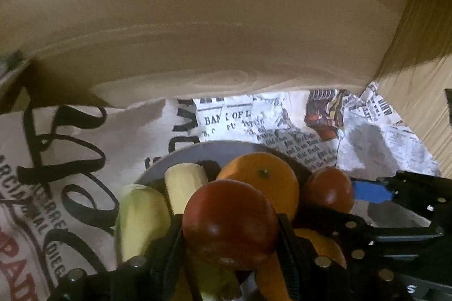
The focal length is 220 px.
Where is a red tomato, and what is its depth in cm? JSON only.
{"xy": [230, 222], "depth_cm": 8.8}
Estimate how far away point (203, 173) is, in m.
0.168
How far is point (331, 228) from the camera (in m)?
0.131
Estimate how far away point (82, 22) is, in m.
0.129
